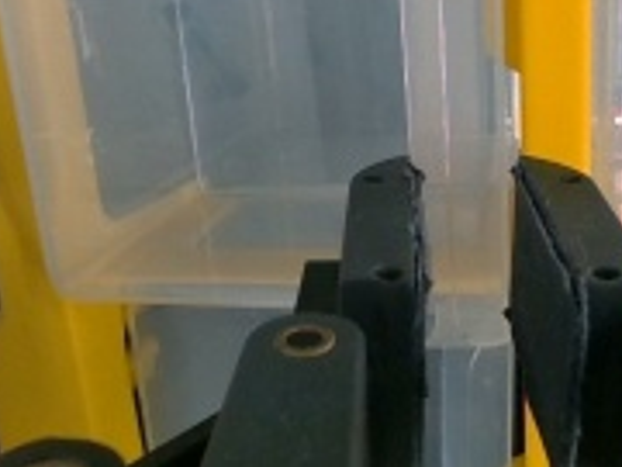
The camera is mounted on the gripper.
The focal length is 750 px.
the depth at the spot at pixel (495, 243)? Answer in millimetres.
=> approx. 105 mm
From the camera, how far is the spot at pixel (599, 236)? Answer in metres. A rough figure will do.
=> approx. 0.08 m
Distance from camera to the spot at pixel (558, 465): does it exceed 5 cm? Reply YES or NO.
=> YES
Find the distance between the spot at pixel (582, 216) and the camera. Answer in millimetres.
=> approx. 83 mm
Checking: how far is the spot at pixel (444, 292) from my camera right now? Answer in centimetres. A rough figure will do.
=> approx. 11 cm
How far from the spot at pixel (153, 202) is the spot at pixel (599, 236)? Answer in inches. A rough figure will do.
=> approx. 4 in
